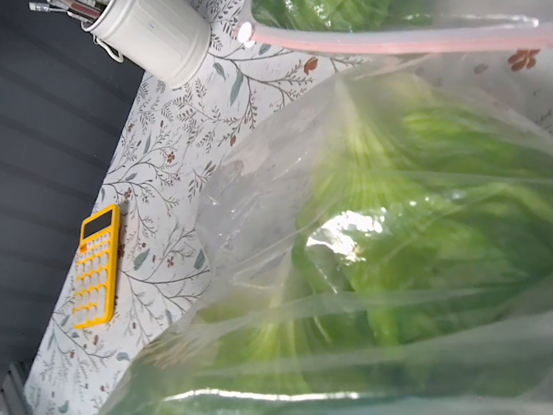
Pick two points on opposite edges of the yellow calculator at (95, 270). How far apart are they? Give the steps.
Actual size ≈ 13.8 cm
Edges: (92, 325), (99, 212)
Size in the image = sqrt((99 - 92)^2 + (325 - 212)^2) = 113 px
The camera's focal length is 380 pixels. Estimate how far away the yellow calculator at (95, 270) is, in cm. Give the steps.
Distance from the camera = focal length * actual size / size in the image = 380 * 13.8 / 113 = 46.4 cm
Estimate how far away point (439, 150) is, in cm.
16.0
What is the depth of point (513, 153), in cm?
15.4
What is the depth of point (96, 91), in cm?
60.2
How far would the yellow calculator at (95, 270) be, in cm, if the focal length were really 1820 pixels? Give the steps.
Distance from the camera = focal length * actual size / size in the image = 1820 * 13.8 / 113 = 222.3 cm
